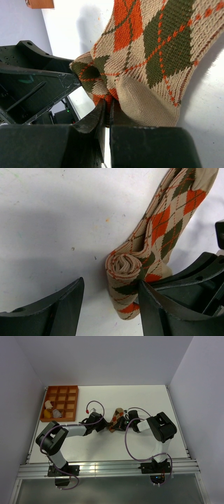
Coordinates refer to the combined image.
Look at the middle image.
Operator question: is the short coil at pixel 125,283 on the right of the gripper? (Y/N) Y
